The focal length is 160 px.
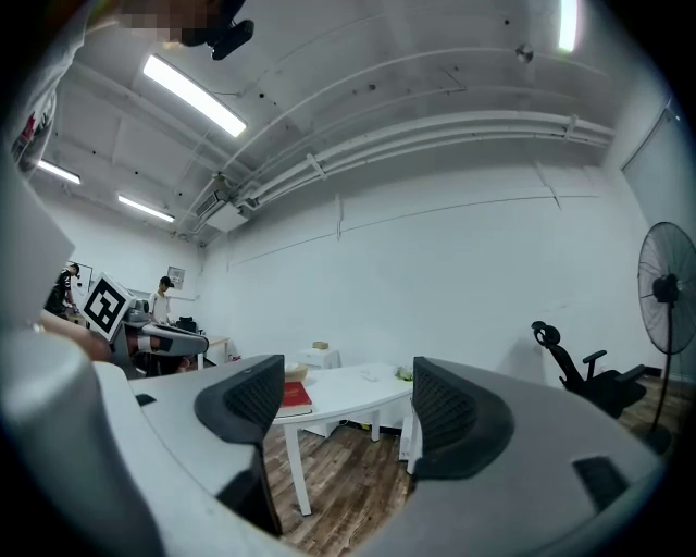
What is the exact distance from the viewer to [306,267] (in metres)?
2.088

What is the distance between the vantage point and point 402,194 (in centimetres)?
175.9

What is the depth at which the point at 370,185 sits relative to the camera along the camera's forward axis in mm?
1973

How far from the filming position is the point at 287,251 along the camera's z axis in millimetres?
2296

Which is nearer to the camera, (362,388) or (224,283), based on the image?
(362,388)

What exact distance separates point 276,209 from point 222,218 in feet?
3.477

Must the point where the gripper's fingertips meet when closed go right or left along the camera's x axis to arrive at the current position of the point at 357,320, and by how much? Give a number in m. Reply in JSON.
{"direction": "right", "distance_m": 0.097}

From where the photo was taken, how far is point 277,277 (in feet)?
7.429

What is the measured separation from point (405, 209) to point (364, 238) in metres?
0.559

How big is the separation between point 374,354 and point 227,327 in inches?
106.79

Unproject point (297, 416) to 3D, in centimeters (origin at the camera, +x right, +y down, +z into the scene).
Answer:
(-21.8, 59.2, 57.1)

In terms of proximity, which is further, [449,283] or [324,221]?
[324,221]

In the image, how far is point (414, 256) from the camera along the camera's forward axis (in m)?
1.560

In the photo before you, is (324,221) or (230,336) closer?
(324,221)

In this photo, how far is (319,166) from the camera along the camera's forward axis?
1654 mm

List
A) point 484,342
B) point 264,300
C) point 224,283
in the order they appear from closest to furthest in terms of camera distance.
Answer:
point 484,342, point 264,300, point 224,283

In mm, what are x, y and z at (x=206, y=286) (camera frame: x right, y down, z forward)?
(-3504, 217, 3339)

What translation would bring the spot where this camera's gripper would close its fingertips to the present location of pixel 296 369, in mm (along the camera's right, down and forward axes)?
(-309, 503, 801)

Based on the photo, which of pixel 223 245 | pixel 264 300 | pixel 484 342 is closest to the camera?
pixel 484 342

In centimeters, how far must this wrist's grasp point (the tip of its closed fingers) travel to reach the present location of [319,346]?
161.5

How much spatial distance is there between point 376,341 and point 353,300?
1.539ft

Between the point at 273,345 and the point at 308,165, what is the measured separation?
2.296 meters

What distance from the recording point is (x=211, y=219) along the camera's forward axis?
248.5 cm

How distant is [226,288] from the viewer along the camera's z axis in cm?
285.0

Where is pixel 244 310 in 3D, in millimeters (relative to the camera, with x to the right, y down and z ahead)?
(-1735, 545, 2467)

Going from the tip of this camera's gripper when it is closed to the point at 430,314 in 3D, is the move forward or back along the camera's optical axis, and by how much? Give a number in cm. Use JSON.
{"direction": "forward", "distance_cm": 128.2}

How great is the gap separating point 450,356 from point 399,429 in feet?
2.773
